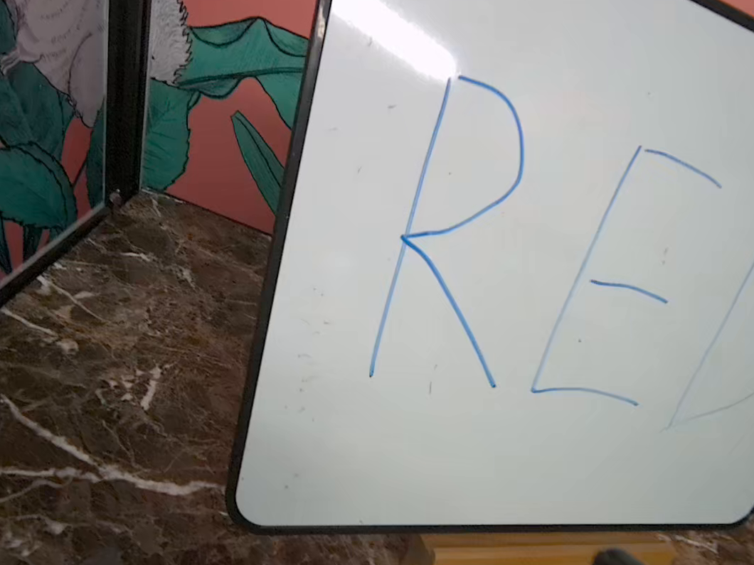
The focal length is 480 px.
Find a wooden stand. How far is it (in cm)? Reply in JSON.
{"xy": [526, 556], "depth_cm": 28.8}
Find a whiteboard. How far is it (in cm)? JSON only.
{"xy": [561, 257], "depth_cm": 25.6}
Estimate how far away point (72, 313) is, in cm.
38.7
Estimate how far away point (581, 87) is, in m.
0.23
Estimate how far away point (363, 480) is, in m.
0.26
